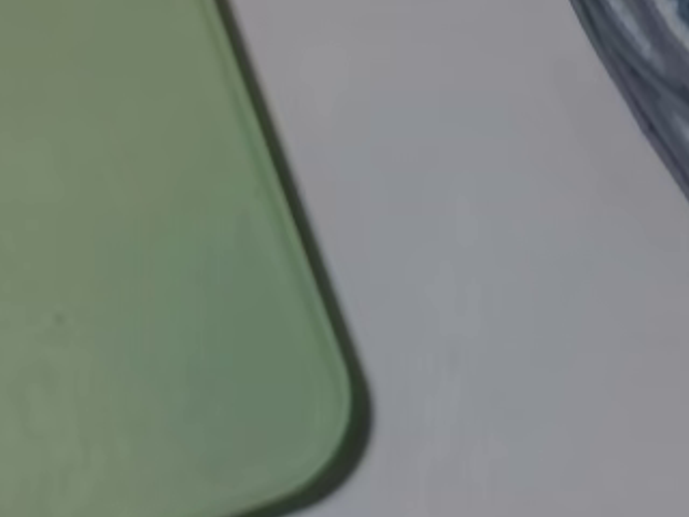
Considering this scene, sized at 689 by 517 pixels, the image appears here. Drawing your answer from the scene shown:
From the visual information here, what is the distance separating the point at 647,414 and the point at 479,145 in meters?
0.110

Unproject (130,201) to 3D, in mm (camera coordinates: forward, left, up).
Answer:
(453, 73, 19)

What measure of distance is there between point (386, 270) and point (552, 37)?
0.105 meters

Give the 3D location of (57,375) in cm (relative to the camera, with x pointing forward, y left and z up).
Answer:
(43.0, 9.4, -3.9)

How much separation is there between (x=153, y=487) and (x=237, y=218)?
3.76 inches

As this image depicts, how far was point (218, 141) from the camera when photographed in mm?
459

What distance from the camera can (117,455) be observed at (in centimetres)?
41.8

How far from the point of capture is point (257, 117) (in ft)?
1.522

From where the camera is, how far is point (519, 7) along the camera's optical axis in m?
0.472

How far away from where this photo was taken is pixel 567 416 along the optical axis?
41.4cm

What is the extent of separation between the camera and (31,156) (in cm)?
46.3

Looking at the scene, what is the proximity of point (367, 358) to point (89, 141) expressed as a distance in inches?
4.98

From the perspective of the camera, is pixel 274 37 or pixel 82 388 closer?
pixel 82 388

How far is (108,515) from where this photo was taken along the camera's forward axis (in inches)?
16.16

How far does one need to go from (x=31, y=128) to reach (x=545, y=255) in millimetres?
185

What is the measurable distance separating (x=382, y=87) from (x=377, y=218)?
0.051 m

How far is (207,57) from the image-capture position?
1.549 feet

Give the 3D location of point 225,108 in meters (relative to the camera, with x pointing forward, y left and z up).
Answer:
(0.464, 0.042, 0.052)

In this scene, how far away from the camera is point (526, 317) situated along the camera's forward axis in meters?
0.428
